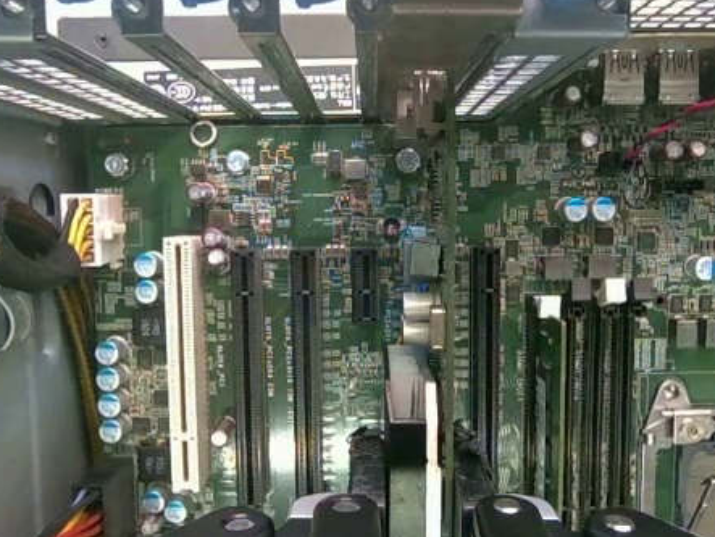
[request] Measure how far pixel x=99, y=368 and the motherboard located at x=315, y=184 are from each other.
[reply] Estimated: 97 mm.
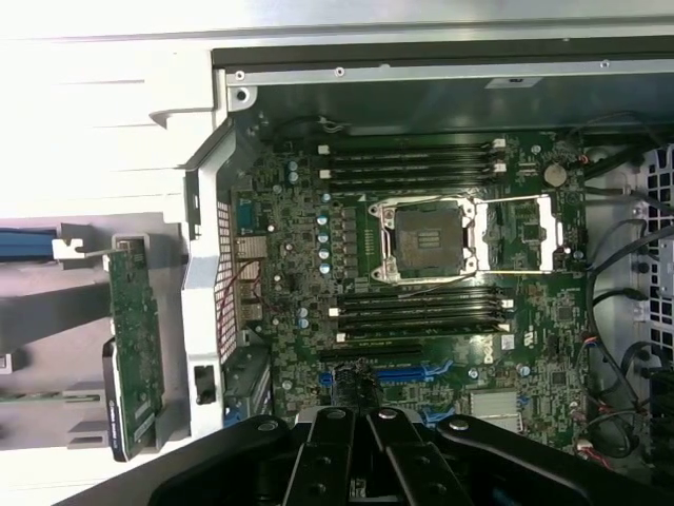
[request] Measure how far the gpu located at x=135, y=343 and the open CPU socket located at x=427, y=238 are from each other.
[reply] Estimated: 250 mm.
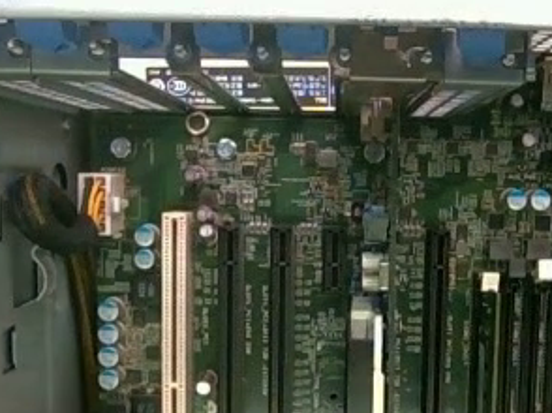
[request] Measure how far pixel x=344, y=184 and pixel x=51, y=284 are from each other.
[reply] Estimated: 114 mm.
